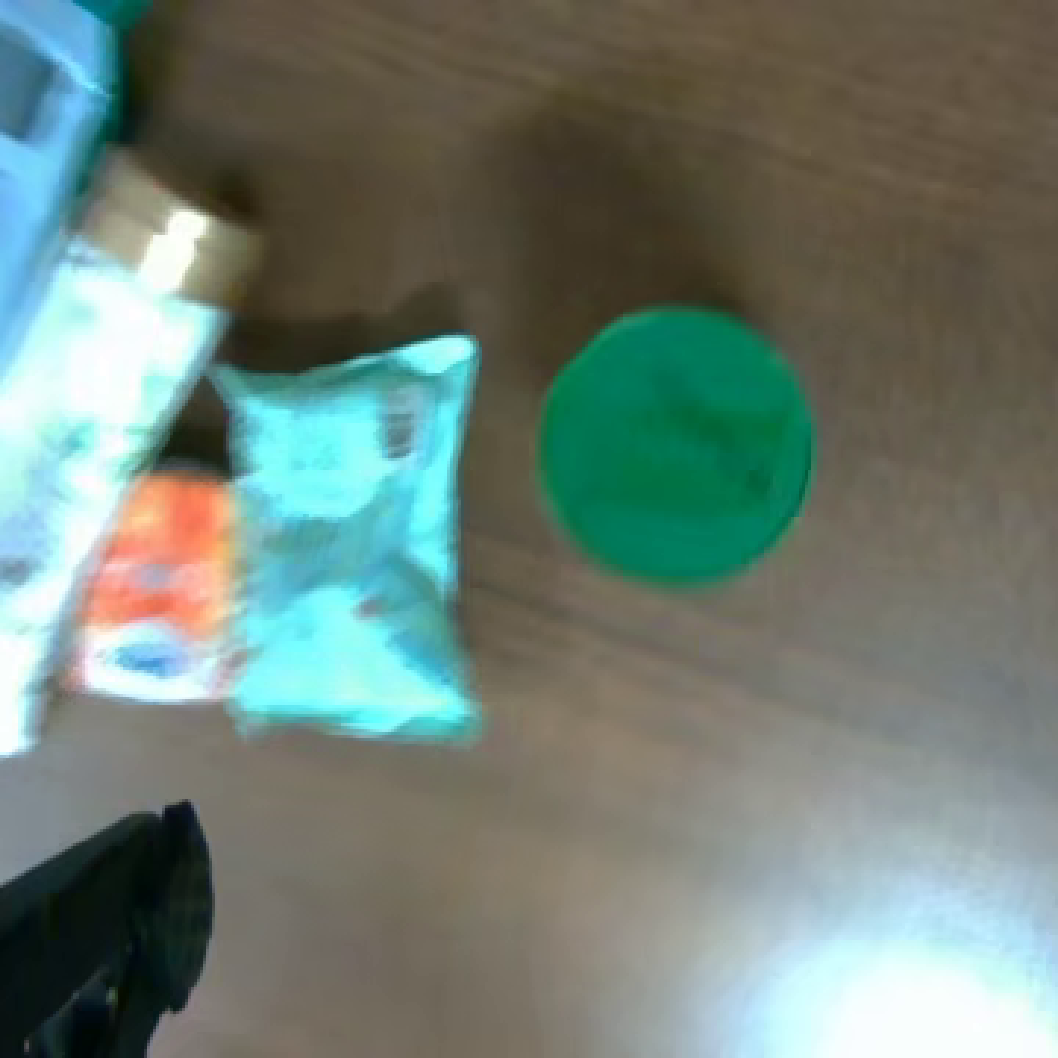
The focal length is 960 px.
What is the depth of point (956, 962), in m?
0.323
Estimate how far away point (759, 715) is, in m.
0.318
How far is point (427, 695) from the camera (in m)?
0.293
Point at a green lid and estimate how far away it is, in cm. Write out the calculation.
Location: (677, 415)
Edges: (542, 446), (812, 446)
Apparent size = 812 - 542 = 270 px
Actual size: about 6.3 cm
Depth = focal length * actual size / apparent size = 960 * 6.3 / 270 = 22.4 cm
